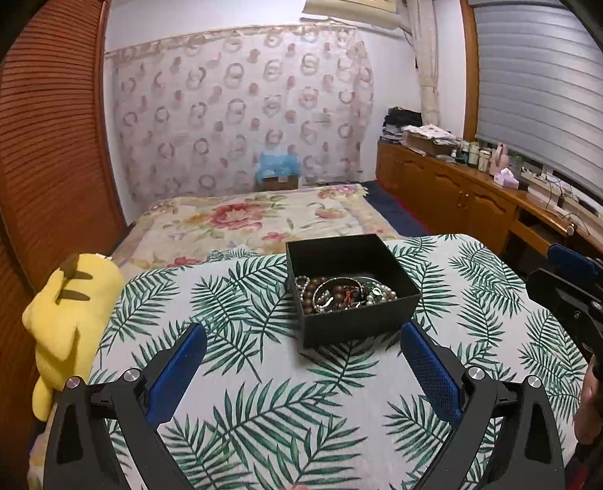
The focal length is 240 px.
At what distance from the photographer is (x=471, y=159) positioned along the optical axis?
1407 mm

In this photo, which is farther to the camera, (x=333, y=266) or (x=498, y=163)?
(x=498, y=163)

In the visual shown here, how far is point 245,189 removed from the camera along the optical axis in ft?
6.91

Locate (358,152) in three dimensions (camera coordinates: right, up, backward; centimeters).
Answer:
(53.5, 87.8, -213.1)

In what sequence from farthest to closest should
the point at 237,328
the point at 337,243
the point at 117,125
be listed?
the point at 117,125, the point at 337,243, the point at 237,328

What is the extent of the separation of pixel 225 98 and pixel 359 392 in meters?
2.12

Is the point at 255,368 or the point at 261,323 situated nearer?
the point at 255,368

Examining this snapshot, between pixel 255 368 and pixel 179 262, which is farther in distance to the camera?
pixel 179 262

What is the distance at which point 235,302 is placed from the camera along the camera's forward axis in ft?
0.98

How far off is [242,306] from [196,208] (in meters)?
1.12

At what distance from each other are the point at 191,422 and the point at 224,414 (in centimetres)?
3.5

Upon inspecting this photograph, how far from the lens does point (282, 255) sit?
381 millimetres

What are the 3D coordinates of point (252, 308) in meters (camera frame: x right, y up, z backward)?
(-0.062, -0.080, -0.290)

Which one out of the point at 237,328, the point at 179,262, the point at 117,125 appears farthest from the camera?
the point at 117,125

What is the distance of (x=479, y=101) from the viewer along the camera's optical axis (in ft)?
4.21

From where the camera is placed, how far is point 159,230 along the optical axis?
99.8cm

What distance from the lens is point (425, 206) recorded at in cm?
165.5

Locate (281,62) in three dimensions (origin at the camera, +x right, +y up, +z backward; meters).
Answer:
(-0.169, 1.546, -1.604)

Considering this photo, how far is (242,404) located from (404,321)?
19.4 cm

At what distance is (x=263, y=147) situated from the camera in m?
1.98

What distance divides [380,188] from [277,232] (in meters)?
0.82

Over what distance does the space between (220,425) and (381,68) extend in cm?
256.3

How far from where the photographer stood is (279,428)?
165 millimetres
